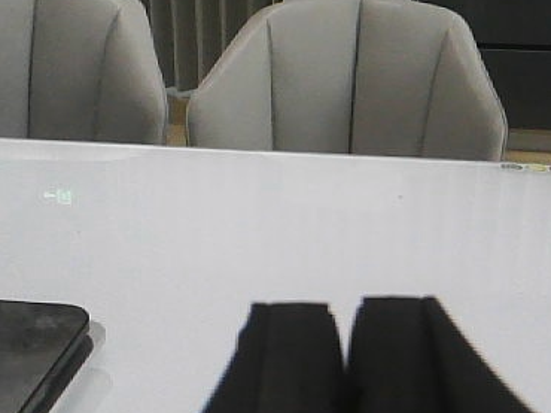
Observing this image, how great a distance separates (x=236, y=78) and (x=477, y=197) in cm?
50.2

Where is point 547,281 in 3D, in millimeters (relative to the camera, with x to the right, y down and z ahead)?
(223, 61, 596)

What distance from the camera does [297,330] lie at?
106mm

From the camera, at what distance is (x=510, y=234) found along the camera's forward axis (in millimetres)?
681

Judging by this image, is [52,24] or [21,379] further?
[52,24]

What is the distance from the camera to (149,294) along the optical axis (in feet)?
1.892

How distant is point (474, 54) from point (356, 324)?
104.2 centimetres

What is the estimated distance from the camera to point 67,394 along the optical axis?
1.494 ft

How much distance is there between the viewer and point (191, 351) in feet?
1.650

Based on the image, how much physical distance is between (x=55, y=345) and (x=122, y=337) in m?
0.083

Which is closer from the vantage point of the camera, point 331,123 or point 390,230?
point 390,230

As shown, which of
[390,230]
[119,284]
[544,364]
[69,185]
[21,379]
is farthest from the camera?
[69,185]

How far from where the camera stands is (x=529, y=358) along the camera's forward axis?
1.623 ft

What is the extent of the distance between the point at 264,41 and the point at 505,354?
0.778 m

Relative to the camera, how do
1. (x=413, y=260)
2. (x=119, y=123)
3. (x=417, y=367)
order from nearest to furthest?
(x=417, y=367), (x=413, y=260), (x=119, y=123)

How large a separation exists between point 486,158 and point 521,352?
0.566 m

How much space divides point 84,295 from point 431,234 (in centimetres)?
31.0

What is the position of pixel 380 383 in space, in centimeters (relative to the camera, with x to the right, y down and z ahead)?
(1.3, 2.2, 9.3)

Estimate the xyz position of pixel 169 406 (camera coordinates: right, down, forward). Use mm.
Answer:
(-62, 117, 448)

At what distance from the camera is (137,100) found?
112.2 centimetres

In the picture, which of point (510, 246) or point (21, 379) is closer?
point (21, 379)

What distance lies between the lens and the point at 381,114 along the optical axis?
1158 millimetres

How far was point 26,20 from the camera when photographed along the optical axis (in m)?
1.236
